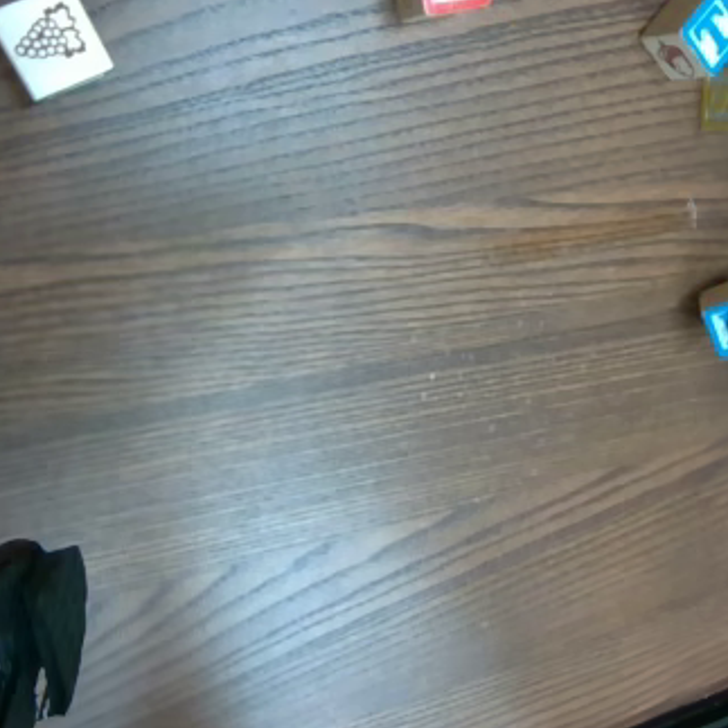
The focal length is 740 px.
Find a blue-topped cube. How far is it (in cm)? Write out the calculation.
Position in the image: (695, 32)
Endpoints: (667, 4), (726, 63)
Apparent size = √((726 - 667)² + (63 - 4)²) = 83 px
Physical size ≈ 4.0 cm
Depth = focal length × physical size / apparent size = 740 × 4.0 / 83 = 35.7 cm
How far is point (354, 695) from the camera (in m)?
0.409
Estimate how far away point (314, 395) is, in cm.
35.1
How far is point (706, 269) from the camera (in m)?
0.416
